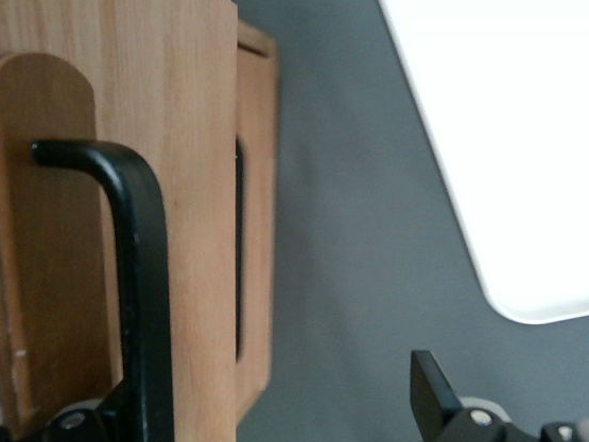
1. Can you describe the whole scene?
Wooden fronts fill the left side, with a curved black handle in the foreground and a dark, narrow handle-like shape on the piece behind it. A plain grey surface takes up the middle and right, with a bright white object with a rounded corner at the upper right. Dark mechanical parts with screws, likely from the gripper, poke in along the bottom edge.
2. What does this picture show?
It shows a close-up of light wooden furniture with black handles beside a plain grey surface, with a bright white panel-like object at the upper right and dark gripper parts along the bottom.
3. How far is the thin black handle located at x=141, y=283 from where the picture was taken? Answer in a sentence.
I'd estimate 4.3 inches.
